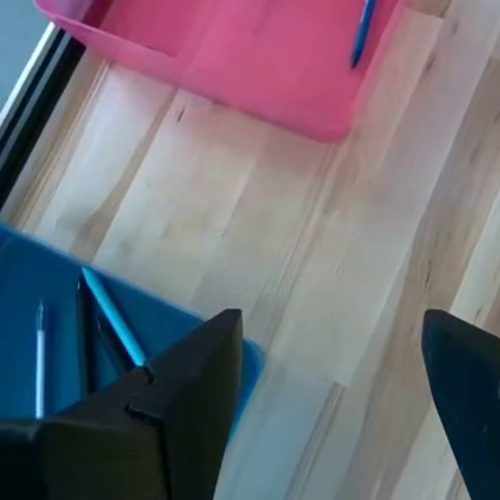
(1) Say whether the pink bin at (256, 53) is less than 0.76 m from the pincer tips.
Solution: yes
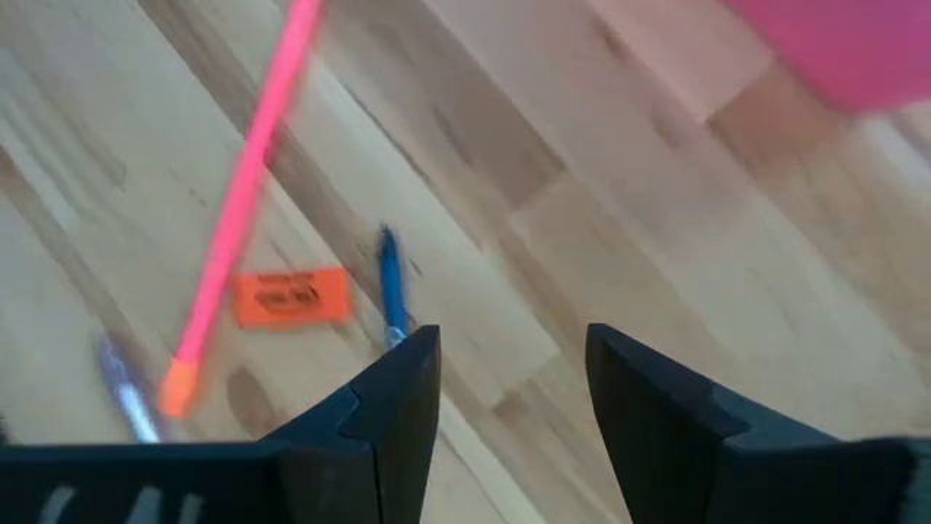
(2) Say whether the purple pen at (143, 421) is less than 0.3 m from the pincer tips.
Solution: yes
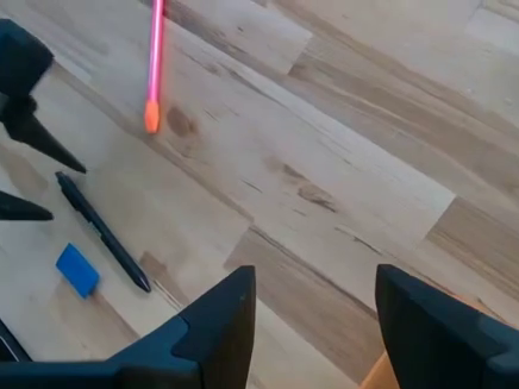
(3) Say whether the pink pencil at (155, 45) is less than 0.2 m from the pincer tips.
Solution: no
